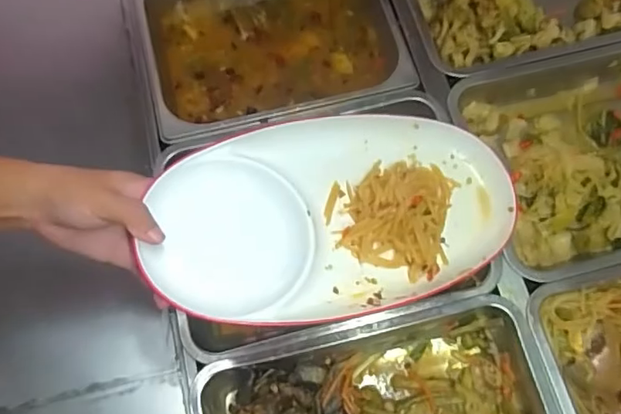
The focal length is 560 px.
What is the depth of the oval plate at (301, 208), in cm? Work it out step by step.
Opposite edges: (133, 247), (514, 194)
Real size ≈ 33.9 cm
Apparent size = √((514 − 133)² + (247 − 194)²) = 385 px
Distance from the camera = focal length × real size / apparent size = 560 × 33.9 / 385 = 49.3 cm
